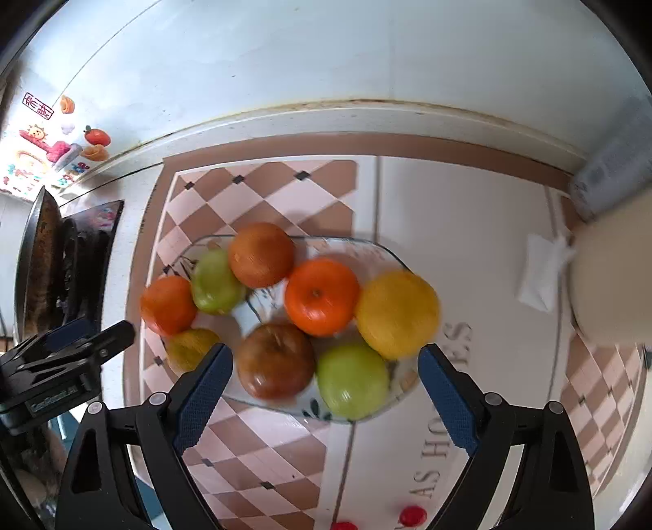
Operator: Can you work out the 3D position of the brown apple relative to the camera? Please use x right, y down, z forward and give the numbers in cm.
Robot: (-3.5, 6.0, 17.2)
